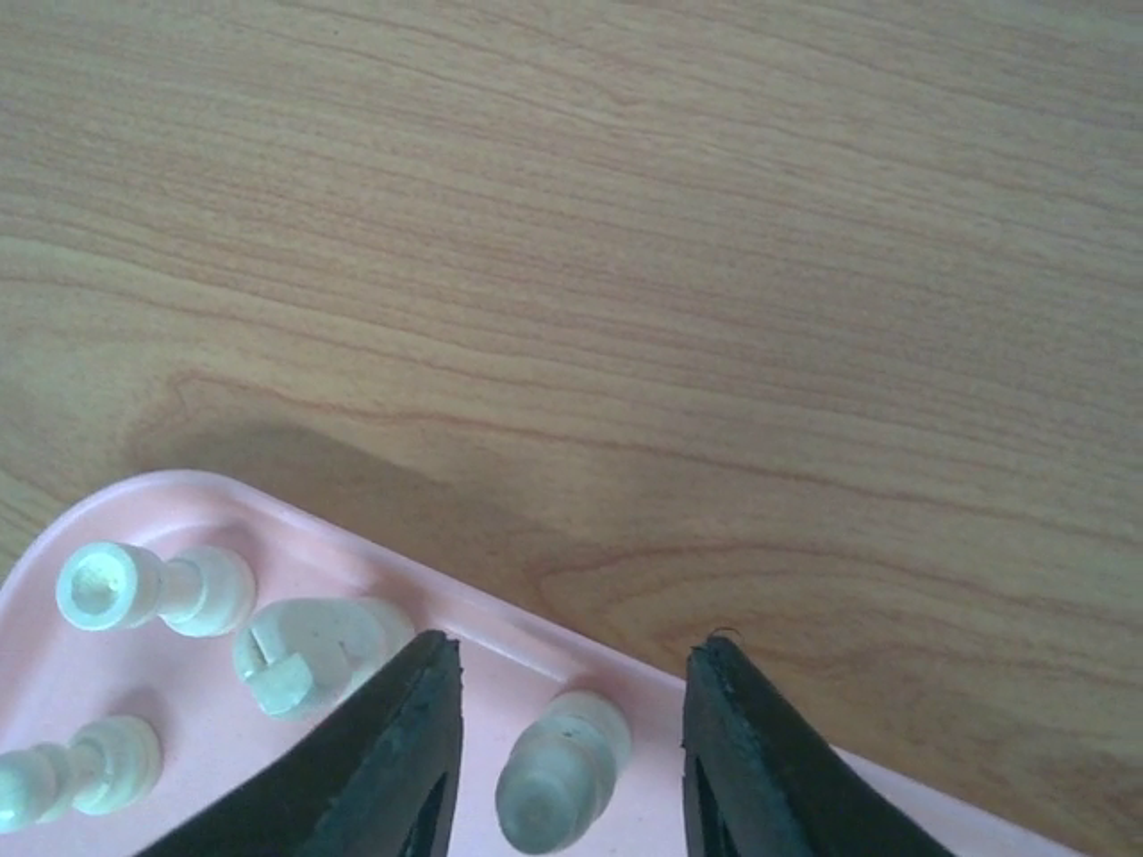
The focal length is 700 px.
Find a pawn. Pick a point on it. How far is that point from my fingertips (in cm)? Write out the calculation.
Where the fingertips would meet: pixel (579, 675), depth ≈ 9.5 cm
Pawn: pixel (113, 584), depth ≈ 10.6 cm
Ahead = object depth − fingertip depth = 10.6 − 9.5 = 1.1 cm
Right of the fingertips ≈ -7.1 cm
Down from the fingertips ≈ -1.0 cm
Straight-line distance = √(ahead² + right² + down²) = √(1.1² + (-7.1)² + (-1.0)²) = 7.3 cm
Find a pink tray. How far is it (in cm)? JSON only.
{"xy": [65, 677], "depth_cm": 13.3}
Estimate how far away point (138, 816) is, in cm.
12.6
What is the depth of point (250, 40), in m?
0.170
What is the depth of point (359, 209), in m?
0.154
